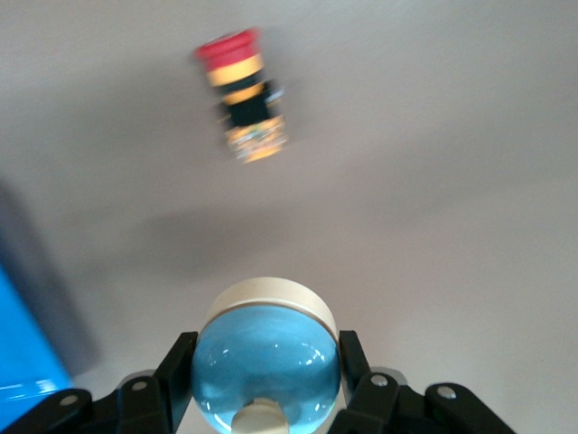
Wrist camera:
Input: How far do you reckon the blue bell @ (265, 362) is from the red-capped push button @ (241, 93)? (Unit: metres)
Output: 0.163
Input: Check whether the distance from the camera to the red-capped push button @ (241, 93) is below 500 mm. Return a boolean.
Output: True
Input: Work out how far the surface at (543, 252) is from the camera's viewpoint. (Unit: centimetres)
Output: 33.8
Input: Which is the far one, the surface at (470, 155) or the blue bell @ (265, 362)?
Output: surface at (470, 155)
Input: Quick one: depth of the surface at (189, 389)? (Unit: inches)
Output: 5.4
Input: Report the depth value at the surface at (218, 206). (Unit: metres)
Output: 0.282
